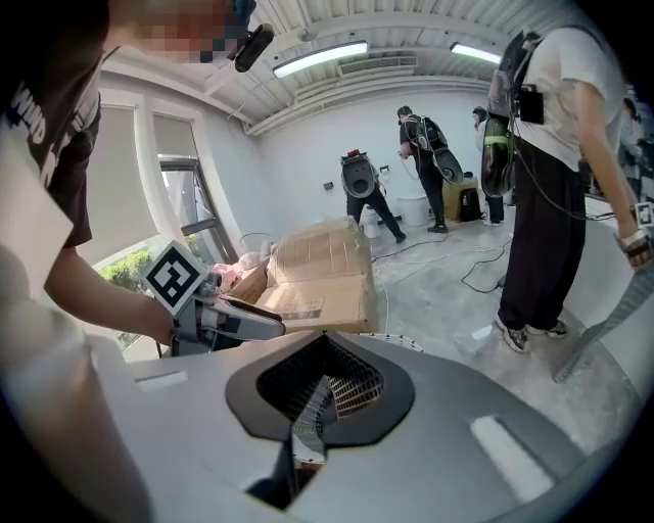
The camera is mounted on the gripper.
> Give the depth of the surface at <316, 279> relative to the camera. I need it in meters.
approx. 0.786 meters
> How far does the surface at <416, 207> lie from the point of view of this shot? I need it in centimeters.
approx. 215.1 centimeters
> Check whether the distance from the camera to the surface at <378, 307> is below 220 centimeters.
yes
